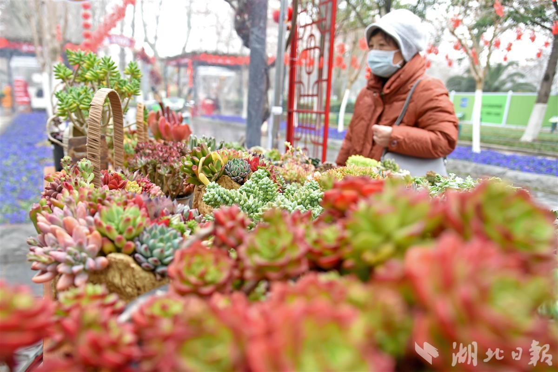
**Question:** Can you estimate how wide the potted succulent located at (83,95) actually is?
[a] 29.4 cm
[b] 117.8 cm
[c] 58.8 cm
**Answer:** [a] 29.4 cm

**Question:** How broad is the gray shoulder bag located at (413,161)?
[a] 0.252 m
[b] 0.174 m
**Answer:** [a] 0.252 m

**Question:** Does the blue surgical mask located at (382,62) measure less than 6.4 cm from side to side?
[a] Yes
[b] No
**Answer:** [b] No

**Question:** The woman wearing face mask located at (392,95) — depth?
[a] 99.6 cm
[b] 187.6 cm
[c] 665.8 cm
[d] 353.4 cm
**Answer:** [b] 187.6 cm

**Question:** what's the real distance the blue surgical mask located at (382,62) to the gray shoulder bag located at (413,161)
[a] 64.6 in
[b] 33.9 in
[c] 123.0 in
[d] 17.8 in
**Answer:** [d] 17.8 in

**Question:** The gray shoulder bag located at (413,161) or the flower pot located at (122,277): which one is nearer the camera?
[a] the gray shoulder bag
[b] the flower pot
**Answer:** [b] the flower pot

